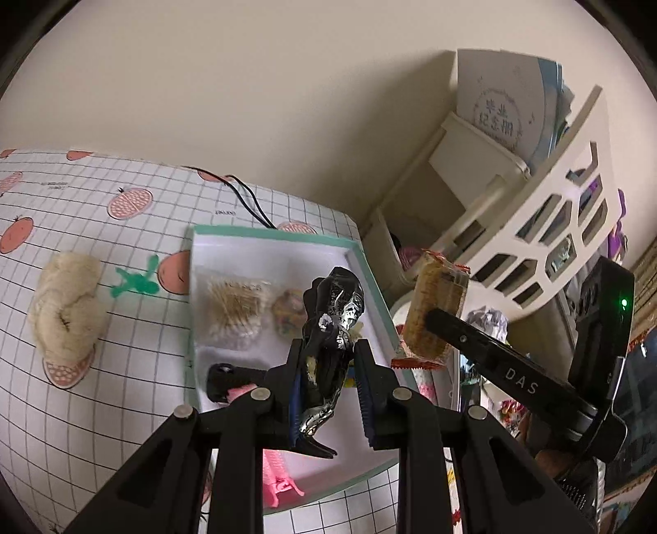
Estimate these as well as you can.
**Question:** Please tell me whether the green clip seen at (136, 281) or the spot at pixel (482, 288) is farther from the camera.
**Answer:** The spot at pixel (482, 288).

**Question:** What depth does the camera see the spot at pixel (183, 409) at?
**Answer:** Roughly 63 mm.

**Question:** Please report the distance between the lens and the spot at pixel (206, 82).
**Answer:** Roughly 283 mm.

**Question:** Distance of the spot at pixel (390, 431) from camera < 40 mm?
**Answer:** No.

